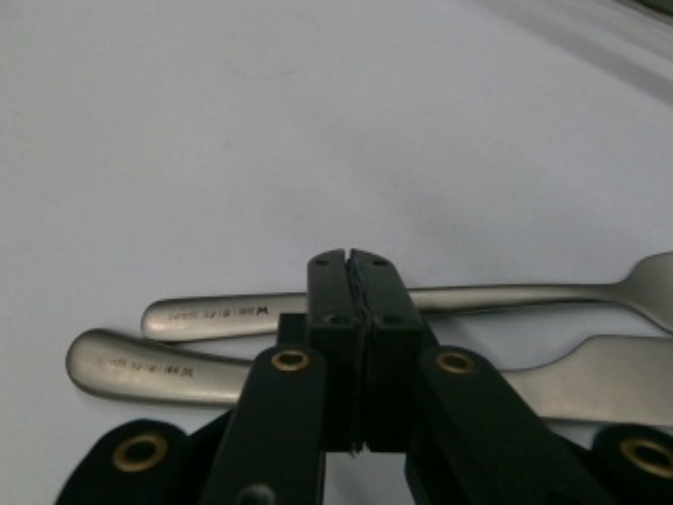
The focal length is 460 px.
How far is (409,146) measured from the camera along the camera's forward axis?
150mm

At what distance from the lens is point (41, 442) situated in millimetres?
116

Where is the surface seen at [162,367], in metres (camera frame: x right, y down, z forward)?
(-0.046, 0.030, 0.117)

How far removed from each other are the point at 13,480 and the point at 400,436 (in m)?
0.106

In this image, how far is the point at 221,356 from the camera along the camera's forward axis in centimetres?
12.0

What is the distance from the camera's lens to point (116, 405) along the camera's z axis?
119 mm

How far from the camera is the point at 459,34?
0.171 metres

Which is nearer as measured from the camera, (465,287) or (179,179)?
(465,287)

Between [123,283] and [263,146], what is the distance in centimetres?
6.5

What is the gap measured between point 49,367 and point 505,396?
0.408 ft

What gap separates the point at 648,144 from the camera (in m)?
0.142

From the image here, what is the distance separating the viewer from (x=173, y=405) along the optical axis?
0.115m

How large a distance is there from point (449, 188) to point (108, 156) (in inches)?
4.74

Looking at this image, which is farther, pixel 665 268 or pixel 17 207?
pixel 17 207

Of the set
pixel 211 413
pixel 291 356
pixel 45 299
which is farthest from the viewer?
pixel 45 299

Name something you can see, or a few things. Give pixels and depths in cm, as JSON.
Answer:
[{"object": "fork", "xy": [528, 297], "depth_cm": 12.1}]

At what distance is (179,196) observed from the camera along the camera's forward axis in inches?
5.90

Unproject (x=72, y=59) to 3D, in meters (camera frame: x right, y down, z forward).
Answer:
(-0.116, -0.084, 0.190)
